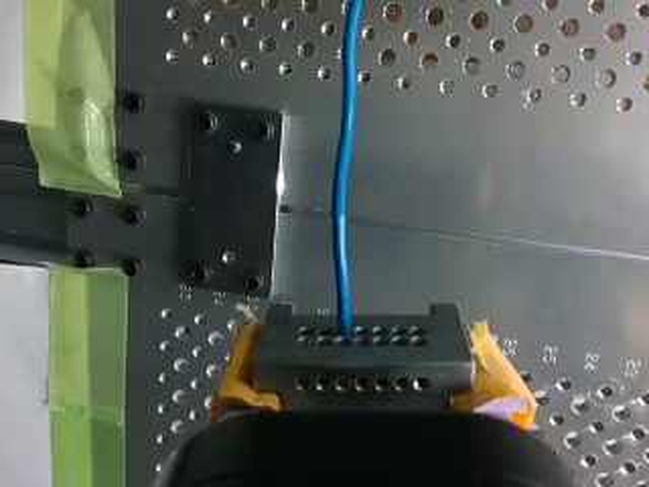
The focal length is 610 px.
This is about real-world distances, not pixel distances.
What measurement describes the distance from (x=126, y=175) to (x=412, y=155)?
0.156 metres

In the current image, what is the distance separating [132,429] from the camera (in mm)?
376

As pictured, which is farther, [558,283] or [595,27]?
[558,283]

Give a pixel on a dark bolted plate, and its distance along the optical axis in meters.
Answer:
[228,191], 0.324 meters

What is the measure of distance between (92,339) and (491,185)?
0.246 m

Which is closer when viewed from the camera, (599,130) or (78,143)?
(599,130)

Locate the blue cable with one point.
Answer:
(345, 183)

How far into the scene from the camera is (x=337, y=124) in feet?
1.005

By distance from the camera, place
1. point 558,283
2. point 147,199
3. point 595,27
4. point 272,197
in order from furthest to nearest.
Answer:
1. point 147,199
2. point 272,197
3. point 558,283
4. point 595,27

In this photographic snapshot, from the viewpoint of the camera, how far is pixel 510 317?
30.7 cm

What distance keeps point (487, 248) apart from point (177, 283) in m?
0.171

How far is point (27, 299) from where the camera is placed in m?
0.373

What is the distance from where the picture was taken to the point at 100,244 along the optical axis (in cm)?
35.2

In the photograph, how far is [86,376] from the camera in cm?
37.5

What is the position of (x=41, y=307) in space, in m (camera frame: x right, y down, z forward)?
(-0.168, 0.038, 0.372)

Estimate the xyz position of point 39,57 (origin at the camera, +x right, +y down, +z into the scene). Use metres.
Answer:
(-0.149, -0.097, 0.331)

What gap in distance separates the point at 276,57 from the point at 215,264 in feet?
0.369

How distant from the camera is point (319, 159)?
0.312m

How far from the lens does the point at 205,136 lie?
1.049 feet
